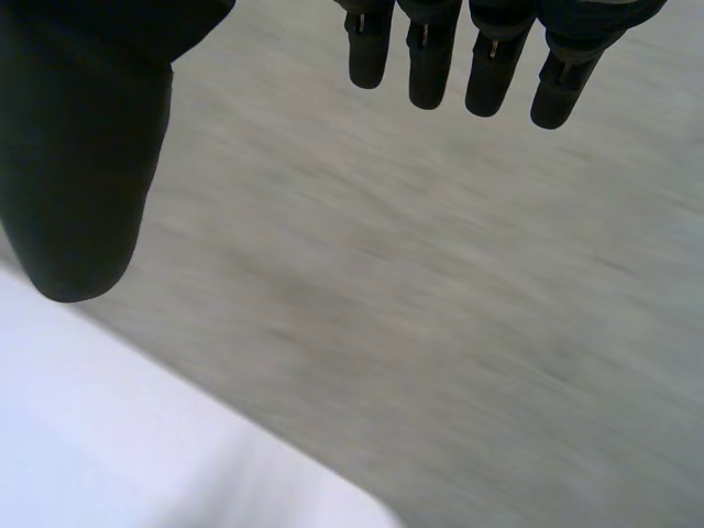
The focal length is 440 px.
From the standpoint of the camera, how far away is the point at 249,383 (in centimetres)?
51.4

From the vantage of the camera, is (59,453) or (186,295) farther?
(186,295)

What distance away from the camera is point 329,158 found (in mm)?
488

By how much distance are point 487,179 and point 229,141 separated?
295mm

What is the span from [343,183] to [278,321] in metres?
0.177

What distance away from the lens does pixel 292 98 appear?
482 mm

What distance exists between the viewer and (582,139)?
0.488m

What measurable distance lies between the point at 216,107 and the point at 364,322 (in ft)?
0.973

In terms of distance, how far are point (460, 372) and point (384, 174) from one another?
24.9 cm

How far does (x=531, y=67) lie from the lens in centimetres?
47.9

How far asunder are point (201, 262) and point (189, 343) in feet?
0.322

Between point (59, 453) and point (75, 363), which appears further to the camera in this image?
point (75, 363)

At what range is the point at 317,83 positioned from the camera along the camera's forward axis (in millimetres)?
480

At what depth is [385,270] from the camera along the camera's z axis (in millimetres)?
501

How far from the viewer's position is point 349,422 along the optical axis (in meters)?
0.520

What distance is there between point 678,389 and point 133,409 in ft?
2.014

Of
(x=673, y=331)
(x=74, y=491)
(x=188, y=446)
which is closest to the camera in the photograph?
(x=74, y=491)

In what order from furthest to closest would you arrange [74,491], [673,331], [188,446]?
[673,331], [188,446], [74,491]

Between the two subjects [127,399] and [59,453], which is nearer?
[59,453]

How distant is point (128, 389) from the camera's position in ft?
1.448

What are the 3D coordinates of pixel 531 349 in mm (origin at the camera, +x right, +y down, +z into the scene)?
(217, 105, 512)

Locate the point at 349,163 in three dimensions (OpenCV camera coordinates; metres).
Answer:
(0.001, -0.109, 0.489)

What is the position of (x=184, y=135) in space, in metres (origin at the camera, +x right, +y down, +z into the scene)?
(-0.184, -0.140, 0.485)
